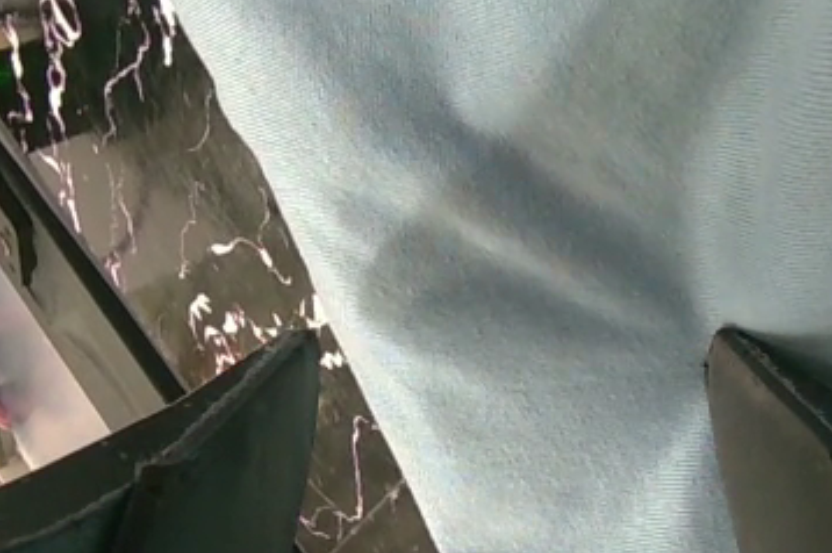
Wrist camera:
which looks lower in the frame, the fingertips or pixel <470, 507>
In the frame, pixel <470, 507> appears lower than the fingertips.
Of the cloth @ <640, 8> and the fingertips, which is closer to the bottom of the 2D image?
The fingertips are nearer the bottom of the 2D image than the cloth @ <640, 8>.
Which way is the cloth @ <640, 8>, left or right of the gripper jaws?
Right, as far as I can tell.
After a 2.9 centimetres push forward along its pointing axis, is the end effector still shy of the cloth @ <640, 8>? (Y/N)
N
